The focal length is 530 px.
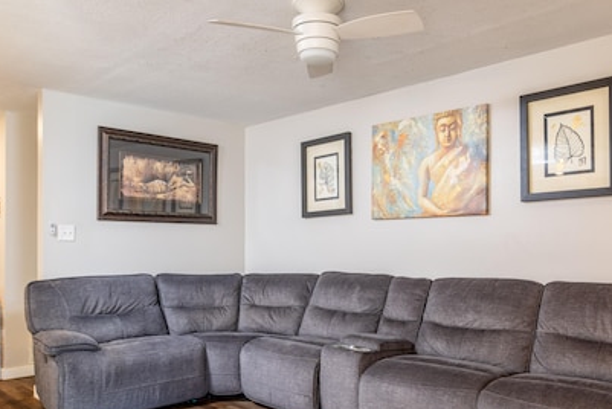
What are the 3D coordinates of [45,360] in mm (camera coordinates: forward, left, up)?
(3653, 1786, -1080)

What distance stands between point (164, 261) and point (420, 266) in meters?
2.39

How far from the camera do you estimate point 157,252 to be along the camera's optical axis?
4.92 m

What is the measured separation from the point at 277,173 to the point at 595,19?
3.12 m

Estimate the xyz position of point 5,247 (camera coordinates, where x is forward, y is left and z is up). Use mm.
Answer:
(4925, 2724, -407)

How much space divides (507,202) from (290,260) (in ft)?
7.31

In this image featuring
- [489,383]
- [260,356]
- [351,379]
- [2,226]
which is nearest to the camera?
[489,383]

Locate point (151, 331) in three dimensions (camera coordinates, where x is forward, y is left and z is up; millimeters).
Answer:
(4289, 1243, -1038)

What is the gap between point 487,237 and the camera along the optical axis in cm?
361

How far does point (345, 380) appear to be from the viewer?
3.23 m

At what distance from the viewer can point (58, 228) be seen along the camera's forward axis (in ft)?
14.2

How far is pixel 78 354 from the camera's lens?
138 inches

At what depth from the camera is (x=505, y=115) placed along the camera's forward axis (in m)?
3.58

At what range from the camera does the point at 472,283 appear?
133 inches

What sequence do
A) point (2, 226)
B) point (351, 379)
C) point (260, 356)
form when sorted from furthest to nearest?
point (2, 226) > point (260, 356) > point (351, 379)

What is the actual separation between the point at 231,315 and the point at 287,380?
1.21 m

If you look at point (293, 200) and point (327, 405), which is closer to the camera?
point (327, 405)

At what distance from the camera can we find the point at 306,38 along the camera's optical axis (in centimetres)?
270

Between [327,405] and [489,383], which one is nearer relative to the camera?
[489,383]

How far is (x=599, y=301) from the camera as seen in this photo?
278 centimetres

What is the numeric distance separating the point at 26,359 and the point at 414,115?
13.7 ft

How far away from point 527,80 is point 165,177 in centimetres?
317
